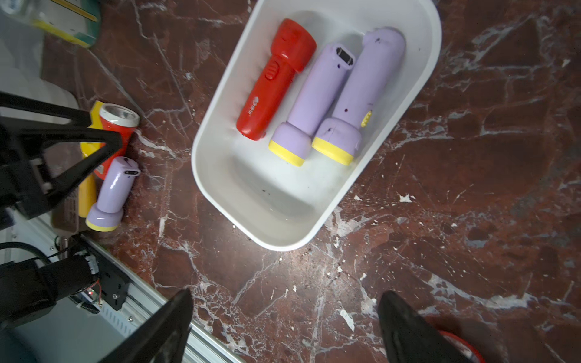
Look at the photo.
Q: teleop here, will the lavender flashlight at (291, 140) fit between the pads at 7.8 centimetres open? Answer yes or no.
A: yes
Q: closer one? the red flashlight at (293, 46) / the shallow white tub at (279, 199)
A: the red flashlight
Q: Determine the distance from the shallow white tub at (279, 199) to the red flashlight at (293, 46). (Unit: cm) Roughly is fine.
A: 16 centimetres
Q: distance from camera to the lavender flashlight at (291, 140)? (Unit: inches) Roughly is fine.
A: 9 inches
